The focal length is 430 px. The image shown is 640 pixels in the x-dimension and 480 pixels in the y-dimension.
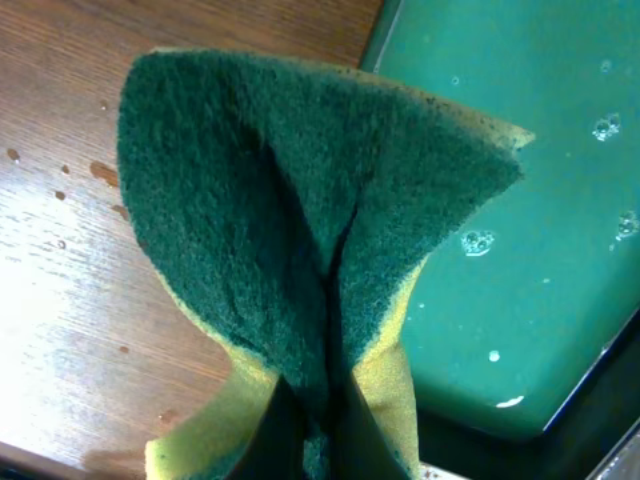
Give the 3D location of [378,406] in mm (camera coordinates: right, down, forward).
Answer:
(14, 41, 107)

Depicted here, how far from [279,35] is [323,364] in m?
0.17

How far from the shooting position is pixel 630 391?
213 millimetres

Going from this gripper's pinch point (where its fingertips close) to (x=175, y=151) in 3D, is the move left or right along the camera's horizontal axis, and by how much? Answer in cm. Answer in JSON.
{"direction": "left", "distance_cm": 2.7}

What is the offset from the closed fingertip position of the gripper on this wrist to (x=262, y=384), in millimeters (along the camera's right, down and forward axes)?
(-12, -2, 1)

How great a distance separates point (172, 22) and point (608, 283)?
0.824ft

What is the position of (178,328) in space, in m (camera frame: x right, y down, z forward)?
(-0.086, 0.053, 0.261)

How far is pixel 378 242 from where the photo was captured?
0.08 metres

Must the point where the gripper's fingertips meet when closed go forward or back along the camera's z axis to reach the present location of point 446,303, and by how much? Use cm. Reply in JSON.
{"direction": "forward", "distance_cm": 13.9}

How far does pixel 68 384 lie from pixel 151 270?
4.37 inches

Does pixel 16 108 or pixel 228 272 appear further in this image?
pixel 16 108

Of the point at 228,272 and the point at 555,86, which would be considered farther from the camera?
the point at 555,86

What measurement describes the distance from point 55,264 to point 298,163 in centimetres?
22.9

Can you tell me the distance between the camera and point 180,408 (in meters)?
0.28

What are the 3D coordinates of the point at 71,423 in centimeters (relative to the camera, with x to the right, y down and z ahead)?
(-17.2, 12.7, 29.6)

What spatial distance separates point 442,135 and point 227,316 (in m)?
0.05

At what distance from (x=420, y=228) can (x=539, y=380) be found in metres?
0.21

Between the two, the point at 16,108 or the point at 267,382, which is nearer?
the point at 267,382

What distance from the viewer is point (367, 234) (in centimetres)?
8.4

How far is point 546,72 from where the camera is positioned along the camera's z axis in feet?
0.62

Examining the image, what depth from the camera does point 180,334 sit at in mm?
262

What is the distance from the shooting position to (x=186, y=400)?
280 millimetres

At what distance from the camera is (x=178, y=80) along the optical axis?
0.267ft

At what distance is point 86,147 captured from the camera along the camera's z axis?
0.23 meters

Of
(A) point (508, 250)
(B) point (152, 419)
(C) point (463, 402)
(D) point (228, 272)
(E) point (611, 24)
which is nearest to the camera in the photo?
(D) point (228, 272)

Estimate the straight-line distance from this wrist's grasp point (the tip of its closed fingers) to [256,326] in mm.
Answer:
24

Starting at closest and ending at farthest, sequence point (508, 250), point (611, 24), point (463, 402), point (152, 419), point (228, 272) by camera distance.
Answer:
point (228, 272), point (611, 24), point (508, 250), point (463, 402), point (152, 419)
